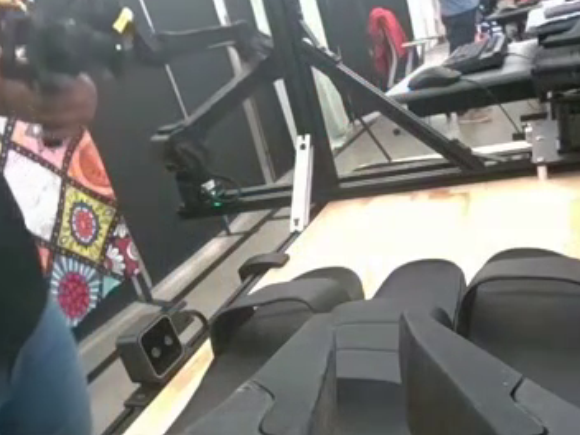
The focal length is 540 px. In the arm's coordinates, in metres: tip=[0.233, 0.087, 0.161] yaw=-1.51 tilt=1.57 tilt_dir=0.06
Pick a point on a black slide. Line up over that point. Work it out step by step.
Black slide: pixel (537, 308)
Going straight down, the gripper lands: below the picture
Offset right in the picture ~ 0.110 m
Offset up in the picture ~ 0.224 m
Picture right, in the arm's axes = (cos(yaw), sin(yaw)) = (cos(-1.51), sin(-1.51)) = (0.061, -0.998)
Picture up, in the arm's axes = (-sin(yaw), cos(yaw)) = (0.998, 0.061)
Move = offset right * picture right + offset up * picture up = 0.110 * (0.061, -0.998) + 0.224 * (0.998, 0.061) = (0.230, -0.096) m
New position = tip + move = (0.233, 0.087) + (0.230, -0.096) = (0.463, -0.009) m
Length of the move = sqrt(0.230**2 + (-0.096)**2) = 0.249 m
Lined up to begin with (within 0.02 m)? 0.249 >= 0.02, so no
